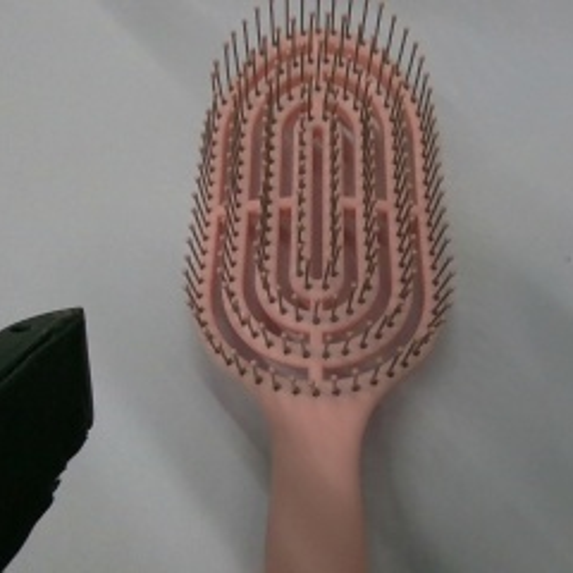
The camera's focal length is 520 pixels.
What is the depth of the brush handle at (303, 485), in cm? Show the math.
Actual size: about 1.9 cm
Edge pixels: (273, 485), (359, 485)
Apparent size = 359 - 273 = 86 px
Depth = focal length * actual size / apparent size = 520 * 1.9 / 86 = 11.5 cm
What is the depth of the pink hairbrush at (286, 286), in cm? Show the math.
Actual size: about 7.5 cm
Edge pixels: (187, 286), (447, 286)
Apparent size = 447 - 187 = 260 px
Depth = focal length * actual size / apparent size = 520 * 7.5 / 260 = 15.0 cm
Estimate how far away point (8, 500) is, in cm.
6.5
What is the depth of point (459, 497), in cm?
13.0
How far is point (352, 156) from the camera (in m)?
0.161
